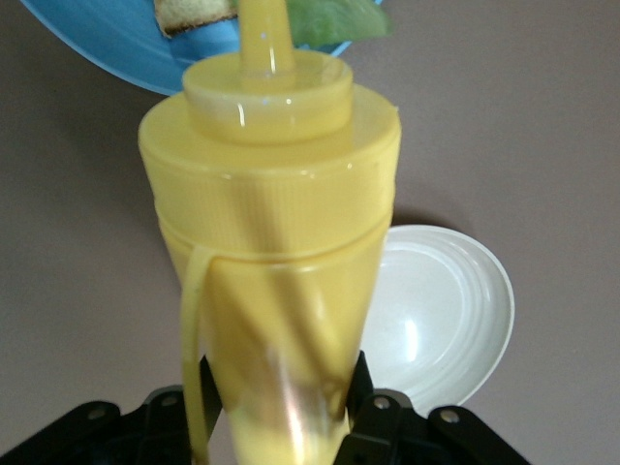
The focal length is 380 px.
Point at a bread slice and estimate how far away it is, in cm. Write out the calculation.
Pixel: (177, 16)
Edges: (156, 18), (229, 18)
Size in the image = 229 − 156 = 73 px
Actual size ≈ 3.6 cm
Distance from the camera = focal length × actual size / size in the image = 380 × 3.6 / 73 = 18.7 cm
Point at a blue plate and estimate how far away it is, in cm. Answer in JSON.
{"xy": [114, 33], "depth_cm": 19.1}
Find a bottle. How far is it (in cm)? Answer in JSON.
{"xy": [269, 159], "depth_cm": 7.4}
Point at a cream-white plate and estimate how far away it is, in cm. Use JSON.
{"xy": [438, 329], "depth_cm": 31.7}
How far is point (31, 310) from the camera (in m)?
0.251
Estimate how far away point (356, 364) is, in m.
0.138
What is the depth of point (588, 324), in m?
0.356
